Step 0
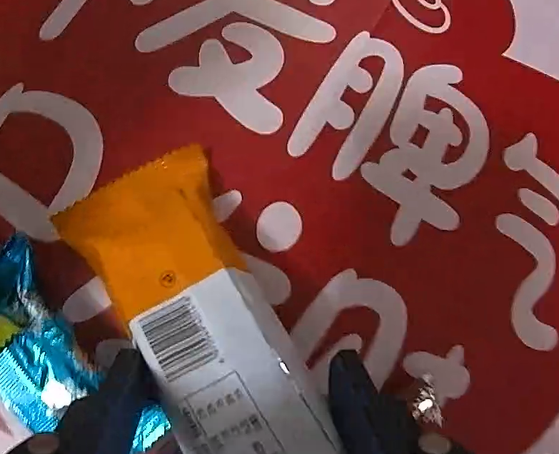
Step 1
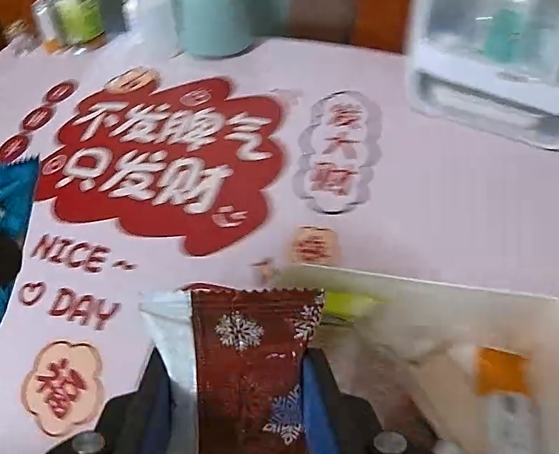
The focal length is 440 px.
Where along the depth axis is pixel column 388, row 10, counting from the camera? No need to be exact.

about 62 cm

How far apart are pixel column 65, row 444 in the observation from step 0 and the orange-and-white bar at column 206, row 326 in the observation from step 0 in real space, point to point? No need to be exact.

about 5 cm

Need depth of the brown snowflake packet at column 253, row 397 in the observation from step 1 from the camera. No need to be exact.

about 11 cm

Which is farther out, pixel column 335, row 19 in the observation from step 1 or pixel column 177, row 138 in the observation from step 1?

pixel column 335, row 19 in the observation from step 1

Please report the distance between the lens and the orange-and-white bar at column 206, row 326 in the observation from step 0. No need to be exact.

about 11 cm

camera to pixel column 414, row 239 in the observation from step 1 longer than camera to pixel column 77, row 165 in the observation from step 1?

no

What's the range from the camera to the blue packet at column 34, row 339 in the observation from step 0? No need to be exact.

about 11 cm

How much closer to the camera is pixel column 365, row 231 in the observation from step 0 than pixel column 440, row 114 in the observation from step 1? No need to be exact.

40 cm

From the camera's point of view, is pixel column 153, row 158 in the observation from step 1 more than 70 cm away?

no

